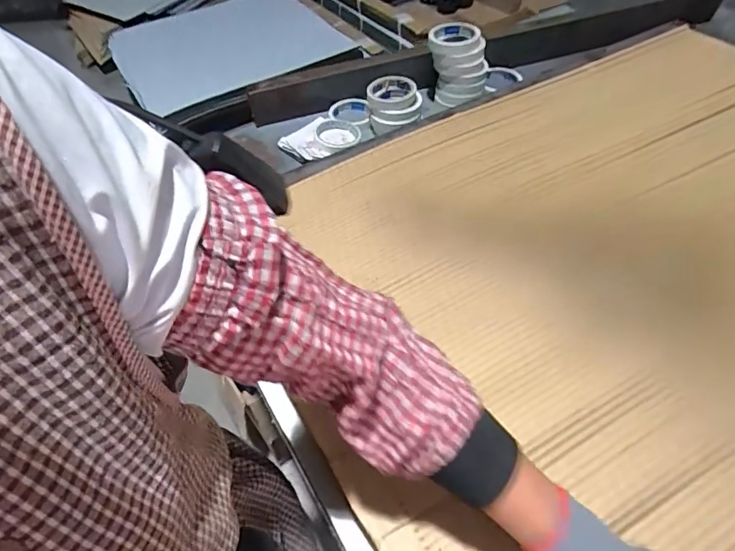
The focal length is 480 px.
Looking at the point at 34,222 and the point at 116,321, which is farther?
the point at 116,321

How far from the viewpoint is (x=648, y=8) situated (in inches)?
42.36

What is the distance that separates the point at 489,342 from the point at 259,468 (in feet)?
0.932

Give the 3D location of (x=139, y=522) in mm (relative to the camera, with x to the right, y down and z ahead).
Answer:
(-101, 109, 201)

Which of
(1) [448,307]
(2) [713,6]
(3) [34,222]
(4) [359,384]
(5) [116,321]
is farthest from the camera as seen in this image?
(2) [713,6]

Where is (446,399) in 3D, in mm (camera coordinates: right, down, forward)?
(51, 82, 319)

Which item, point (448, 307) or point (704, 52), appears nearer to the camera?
point (448, 307)

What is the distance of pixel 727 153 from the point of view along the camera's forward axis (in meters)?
0.758

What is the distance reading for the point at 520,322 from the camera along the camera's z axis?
562mm

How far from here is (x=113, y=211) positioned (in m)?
0.171

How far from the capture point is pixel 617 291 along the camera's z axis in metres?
0.573

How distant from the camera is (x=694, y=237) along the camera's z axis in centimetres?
63.1

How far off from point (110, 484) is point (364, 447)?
0.582ft

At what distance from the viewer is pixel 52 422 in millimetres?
169

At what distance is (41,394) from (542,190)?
671mm

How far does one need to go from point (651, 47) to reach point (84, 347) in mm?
1118

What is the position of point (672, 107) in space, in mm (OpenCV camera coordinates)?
(491, -273, 822)

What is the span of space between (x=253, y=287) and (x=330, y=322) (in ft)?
0.202

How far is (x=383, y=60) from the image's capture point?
994 mm

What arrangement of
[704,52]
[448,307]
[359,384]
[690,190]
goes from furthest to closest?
[704,52] → [690,190] → [448,307] → [359,384]

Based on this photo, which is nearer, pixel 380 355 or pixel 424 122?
pixel 380 355

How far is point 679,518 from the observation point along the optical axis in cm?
43.0

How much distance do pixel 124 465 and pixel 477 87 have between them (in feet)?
3.224
